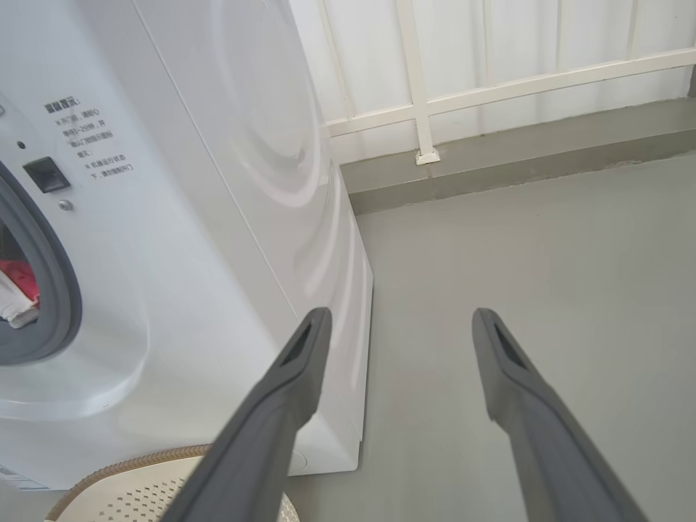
1. Identify whichever of the machine at (x=201, y=180) and the white railing at (x=542, y=80) lies farther from the camera.
The white railing
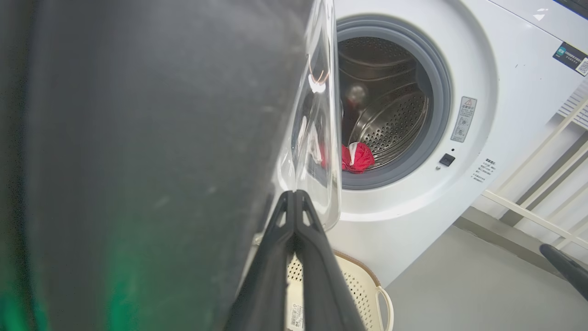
2. Identify whichever of the spot at (x=494, y=24) and the spot at (x=493, y=107) lies farther from the camera.
The spot at (x=493, y=107)
